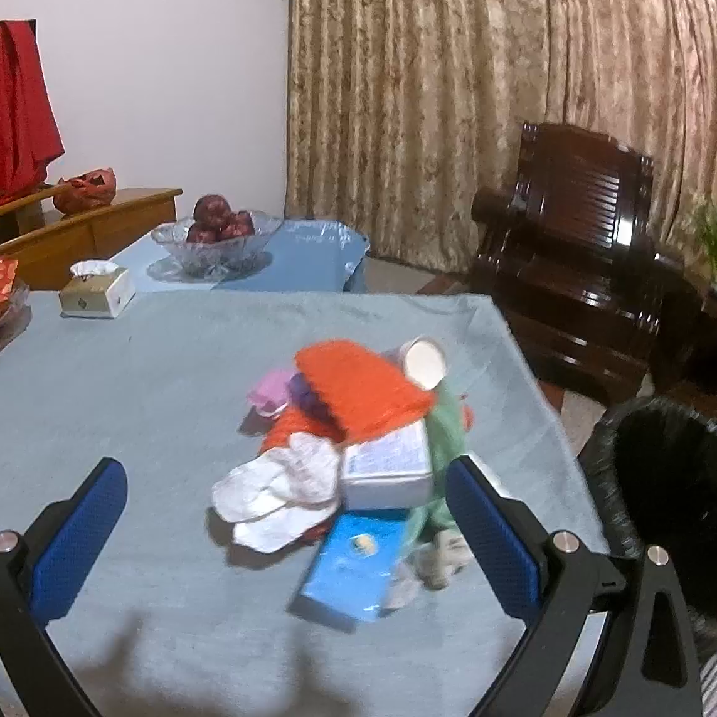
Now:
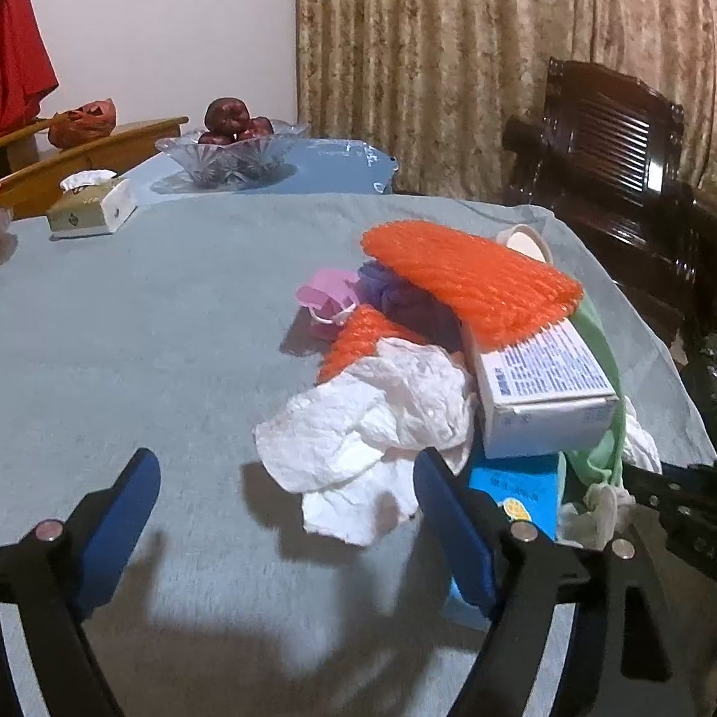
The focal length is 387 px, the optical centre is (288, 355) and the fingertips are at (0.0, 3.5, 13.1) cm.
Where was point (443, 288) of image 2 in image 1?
[330, 403]
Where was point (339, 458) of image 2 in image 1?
[255, 504]
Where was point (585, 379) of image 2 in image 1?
[410, 464]
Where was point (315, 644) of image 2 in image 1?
[243, 614]
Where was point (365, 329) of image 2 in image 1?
[286, 424]
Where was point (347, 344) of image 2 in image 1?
[275, 433]
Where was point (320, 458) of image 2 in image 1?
[244, 504]
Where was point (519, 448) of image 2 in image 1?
[369, 505]
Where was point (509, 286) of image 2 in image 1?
[371, 402]
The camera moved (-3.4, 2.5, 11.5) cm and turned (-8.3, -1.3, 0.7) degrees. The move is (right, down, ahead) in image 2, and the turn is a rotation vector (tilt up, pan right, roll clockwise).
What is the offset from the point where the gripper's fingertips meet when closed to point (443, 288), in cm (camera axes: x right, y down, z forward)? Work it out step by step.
Same point in image 1: (330, 403)
Lens distortion: too large to triangulate
Depth: about 17.1 cm
Right of the camera: about 7.3 cm
Down from the camera: about -3.1 cm
Offset = (right, down, depth) - fingertips = (7.3, -3.1, 17.1) - (0.0, 3.5, 13.1) = (7.3, -6.6, 4.0) cm
Would closing now pinch that exact spot? no
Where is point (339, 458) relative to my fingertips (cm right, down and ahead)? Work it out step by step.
Same point in image 1: (255, 504)
Lens distortion: small
Without the rotation = (255, 504) rotated by (8.3, 1.3, -0.7) degrees = (266, 443)
Disparity in x = 266 - 339 = -73 px
Pixels from centre = 266 - 288 = -22 px
Depth = (focal length * move right - pixels from centre * move ahead) / disparity = (387 * (-3.4) - (-22) * 11.5) / (-73) = (-1315.8 - (-253)) / (-73) = -1062.8 / (-73) = 14.6 cm
Right of the camera: about 2.0 cm
Down from the camera: about 4.1 cm
Offset = (right, down, depth) - fingertips = (2.0, 4.1, 14.6) - (0.0, 3.5, 13.1) = (2.0, 0.6, 1.5) cm
Would closing now pinch that exact spot? maybe
